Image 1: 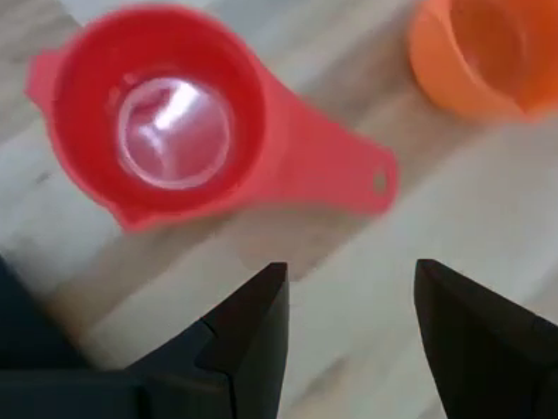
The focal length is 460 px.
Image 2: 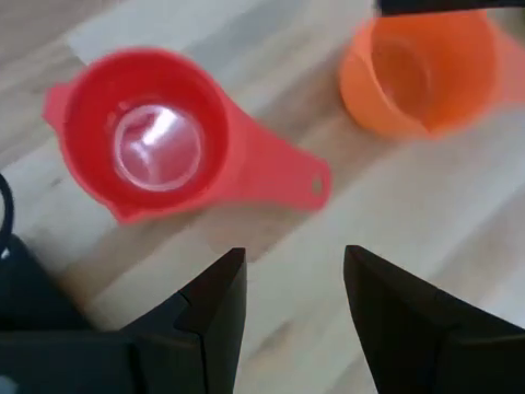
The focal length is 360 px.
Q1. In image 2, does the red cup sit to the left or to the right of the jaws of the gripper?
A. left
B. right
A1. A

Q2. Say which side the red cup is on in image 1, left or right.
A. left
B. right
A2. A

